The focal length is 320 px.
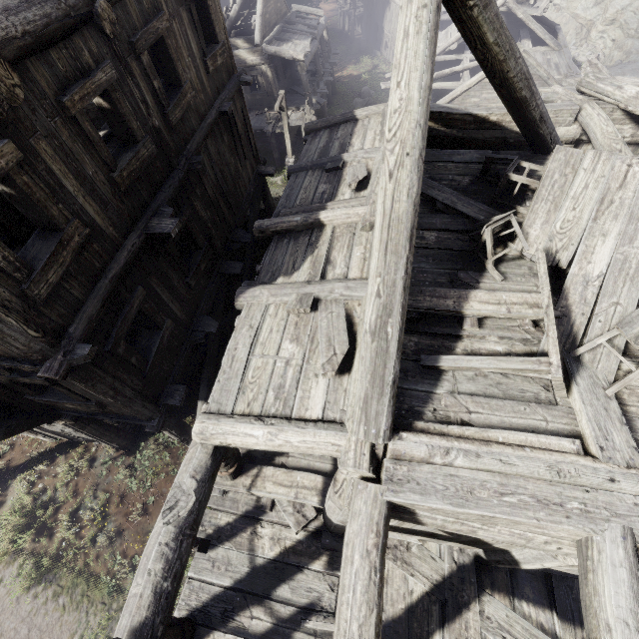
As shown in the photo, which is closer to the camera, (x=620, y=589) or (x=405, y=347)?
(x=620, y=589)

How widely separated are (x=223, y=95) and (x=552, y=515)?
1070 cm

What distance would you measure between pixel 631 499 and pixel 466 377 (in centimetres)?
178

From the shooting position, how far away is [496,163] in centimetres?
611

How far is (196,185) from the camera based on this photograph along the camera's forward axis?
25.2 feet

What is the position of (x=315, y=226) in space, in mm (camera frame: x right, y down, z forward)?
(-87, -1815, 6211)

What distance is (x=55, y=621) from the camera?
718 cm

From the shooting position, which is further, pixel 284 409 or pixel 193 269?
pixel 193 269

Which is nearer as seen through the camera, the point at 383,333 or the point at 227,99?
the point at 383,333

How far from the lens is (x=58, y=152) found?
4441 mm

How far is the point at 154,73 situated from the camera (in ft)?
19.7

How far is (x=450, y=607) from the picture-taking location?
4875 millimetres

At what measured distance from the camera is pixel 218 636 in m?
4.94

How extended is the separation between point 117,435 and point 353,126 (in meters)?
10.5

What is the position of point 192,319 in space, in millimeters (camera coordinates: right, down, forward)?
(-3178, 12, 7977)

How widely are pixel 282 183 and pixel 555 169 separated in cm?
1770

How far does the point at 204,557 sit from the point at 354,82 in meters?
37.3

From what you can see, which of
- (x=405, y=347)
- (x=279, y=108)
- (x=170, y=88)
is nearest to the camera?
(x=405, y=347)

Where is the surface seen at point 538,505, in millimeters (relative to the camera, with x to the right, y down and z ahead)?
(2094, 1779, 3053)

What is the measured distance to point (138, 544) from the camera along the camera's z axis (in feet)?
26.2

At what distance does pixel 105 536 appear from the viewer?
26.3 ft

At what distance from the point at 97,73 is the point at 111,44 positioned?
74cm

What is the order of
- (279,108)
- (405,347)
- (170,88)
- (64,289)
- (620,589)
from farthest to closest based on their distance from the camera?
(279,108) → (170,88) → (64,289) → (405,347) → (620,589)
